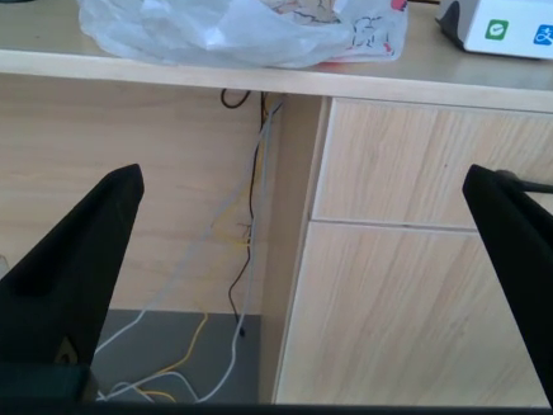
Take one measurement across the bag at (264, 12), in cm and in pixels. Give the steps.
Actual size ≈ 29.0 cm
Endpoints: (80, 12), (405, 12)
Size in the image = 405 − 80 = 325 px
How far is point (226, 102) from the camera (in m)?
0.833
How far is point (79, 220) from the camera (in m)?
0.099
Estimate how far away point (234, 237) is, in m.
1.048
